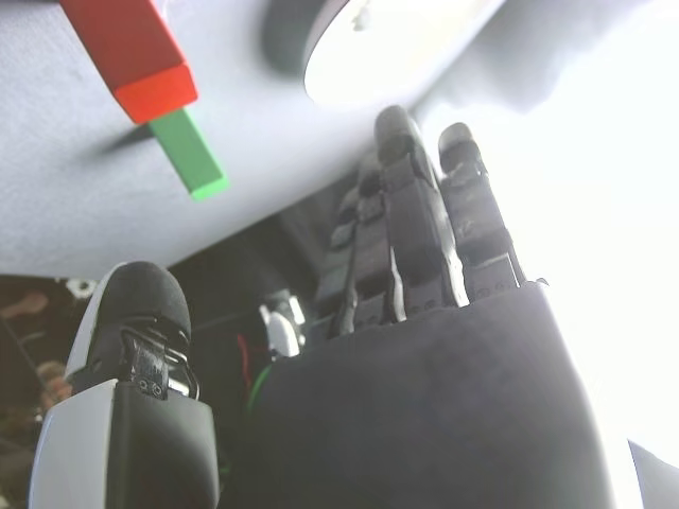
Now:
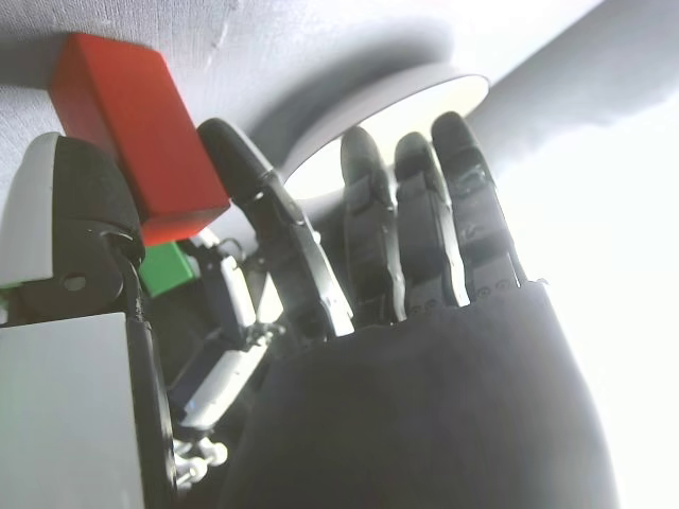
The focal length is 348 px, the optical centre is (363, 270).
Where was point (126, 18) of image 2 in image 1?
out of view
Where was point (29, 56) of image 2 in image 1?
out of view
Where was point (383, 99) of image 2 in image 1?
out of view
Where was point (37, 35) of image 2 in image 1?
out of view
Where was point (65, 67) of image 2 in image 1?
out of view
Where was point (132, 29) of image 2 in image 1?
out of view
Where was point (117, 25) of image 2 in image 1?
out of view
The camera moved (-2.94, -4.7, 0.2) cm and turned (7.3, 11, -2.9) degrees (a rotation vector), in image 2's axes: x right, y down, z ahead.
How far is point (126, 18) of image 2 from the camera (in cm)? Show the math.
Match in image 1: out of view, so can't triangulate
Depth by eye ~ 10.3 cm
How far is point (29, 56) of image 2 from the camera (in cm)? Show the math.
Match in image 1: out of view, so can't triangulate
Depth by eye ~ 9.8 cm
